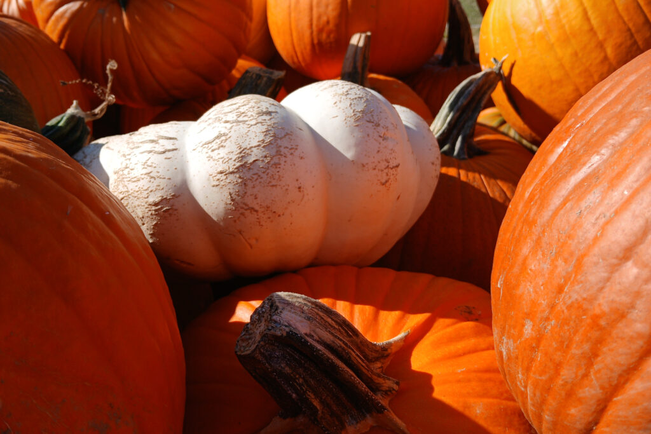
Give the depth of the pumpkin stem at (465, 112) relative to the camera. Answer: roughly 81.9 cm
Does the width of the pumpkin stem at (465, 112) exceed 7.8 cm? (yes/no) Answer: no
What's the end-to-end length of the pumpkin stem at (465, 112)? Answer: roughly 10.0 cm
